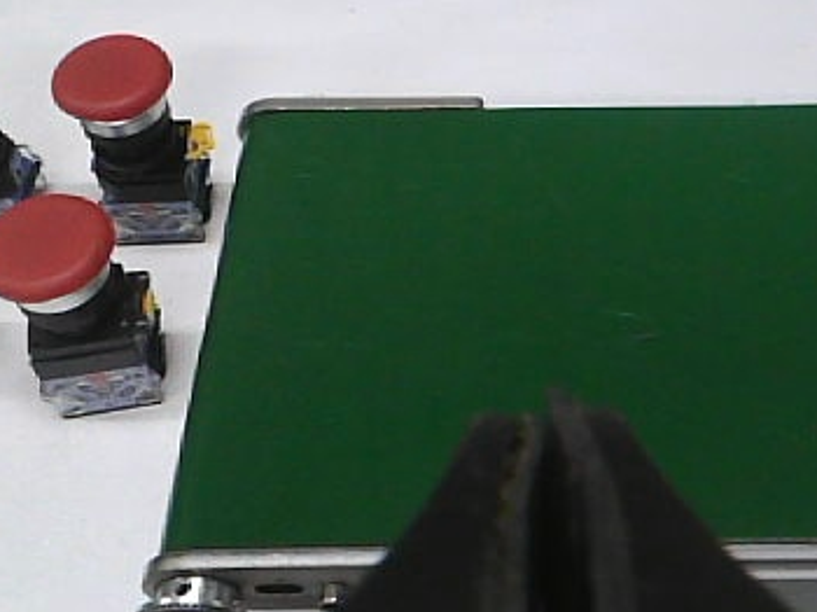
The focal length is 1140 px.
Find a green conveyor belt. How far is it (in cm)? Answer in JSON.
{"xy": [785, 286], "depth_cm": 32.9}
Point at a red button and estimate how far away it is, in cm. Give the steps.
Pixel: (110, 78)
Endpoints: (52, 79), (169, 79)
Apparent span = 169 − 52 = 117 px
True span ≈ 3.7 cm
Distance = focal length × true span / apparent span = 1140 × 3.7 / 117 = 36.1 cm
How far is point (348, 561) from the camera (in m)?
0.276
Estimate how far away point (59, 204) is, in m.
0.336
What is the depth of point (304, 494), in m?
0.288
